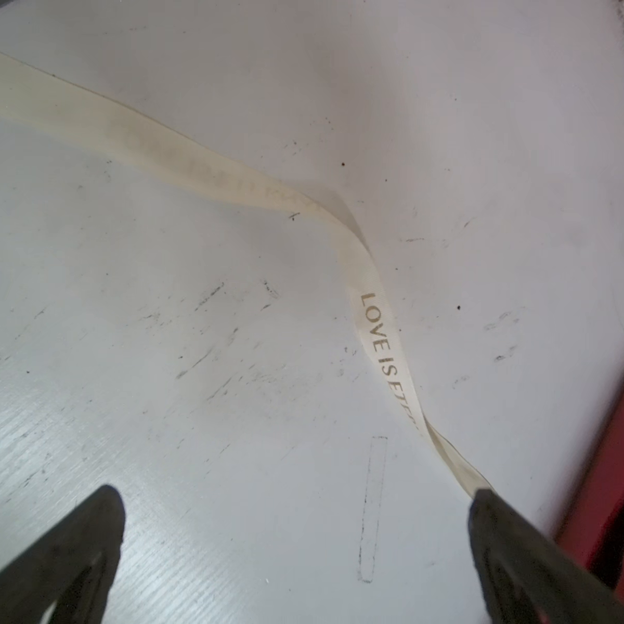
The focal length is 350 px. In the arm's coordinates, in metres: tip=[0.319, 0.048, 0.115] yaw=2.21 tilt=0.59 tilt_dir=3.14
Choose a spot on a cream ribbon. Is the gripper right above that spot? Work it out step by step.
Cream ribbon: pixel (379, 334)
Where the gripper would land: (220, 408)
Gap right in the picture ≈ 0.102 m
Gap up in the picture ≈ 0.037 m
Picture right, in the arm's axes = (cos(yaw), sin(yaw)) = (cos(2.21), sin(2.21)) = (-0.597, 0.803)
Picture up, in the arm's axes = (-sin(yaw), cos(yaw)) = (-0.803, -0.597)
Move = gap right × picture right + gap up × picture up = 0.102 × (-0.597, 0.803) + 0.037 × (-0.803, -0.597) = (-0.091, 0.060) m
Goal = tip + move = (0.319, 0.048) + (-0.091, 0.060) = (0.228, 0.108) m
Distance to move = √((-0.091)² + 0.060²) = 0.109 m
Lined up (within 0.02 m)? 0.109 ≥ 0.02, so no
